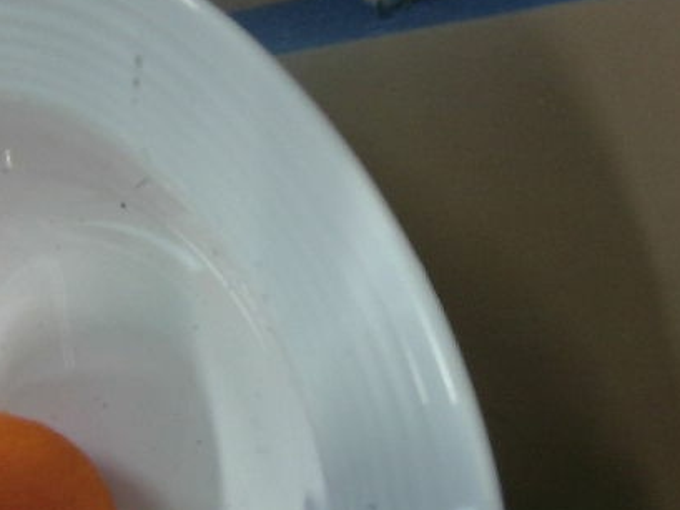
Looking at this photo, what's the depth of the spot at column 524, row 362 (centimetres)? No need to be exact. 14 cm.
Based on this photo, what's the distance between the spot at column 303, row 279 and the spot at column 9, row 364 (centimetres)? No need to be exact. 11 cm.
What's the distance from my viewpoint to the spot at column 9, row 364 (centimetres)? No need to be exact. 19 cm.
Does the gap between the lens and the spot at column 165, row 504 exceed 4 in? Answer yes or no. Yes.
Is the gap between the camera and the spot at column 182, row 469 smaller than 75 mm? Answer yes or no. No.
